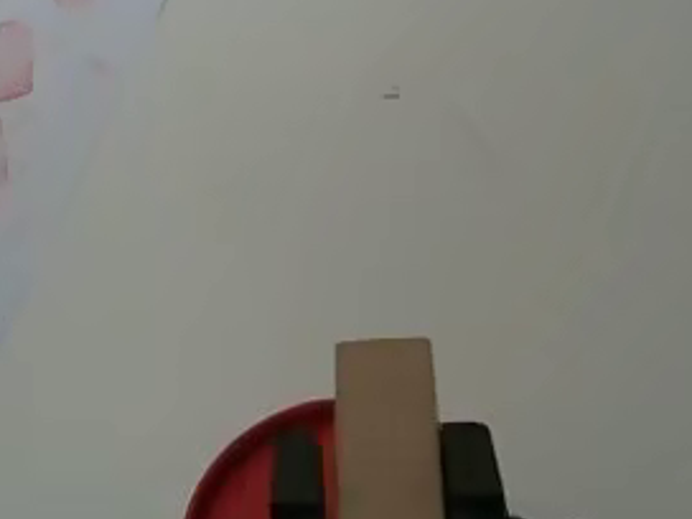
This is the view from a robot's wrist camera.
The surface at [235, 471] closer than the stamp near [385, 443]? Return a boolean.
false
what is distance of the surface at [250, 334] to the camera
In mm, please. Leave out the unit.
244
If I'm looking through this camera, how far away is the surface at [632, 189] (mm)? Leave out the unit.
266
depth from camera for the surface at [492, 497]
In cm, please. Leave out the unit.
15.7
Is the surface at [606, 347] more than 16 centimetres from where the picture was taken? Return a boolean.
true
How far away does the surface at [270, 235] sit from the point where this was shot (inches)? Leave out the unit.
10.3
